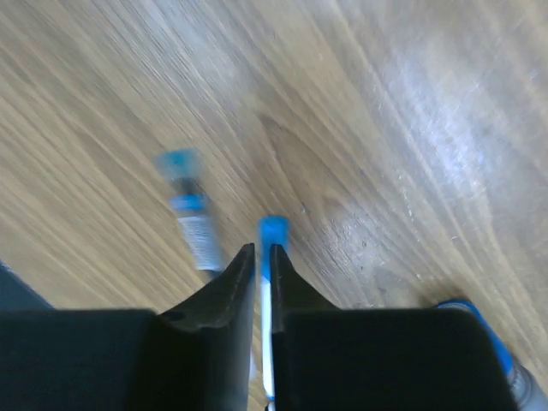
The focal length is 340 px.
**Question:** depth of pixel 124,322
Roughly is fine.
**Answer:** 3 cm

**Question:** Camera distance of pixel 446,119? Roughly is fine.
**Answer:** 13 cm

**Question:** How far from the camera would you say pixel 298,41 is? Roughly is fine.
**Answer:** 12 cm

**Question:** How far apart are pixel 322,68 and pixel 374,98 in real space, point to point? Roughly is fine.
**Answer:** 2 cm

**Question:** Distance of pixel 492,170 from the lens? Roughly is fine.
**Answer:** 14 cm

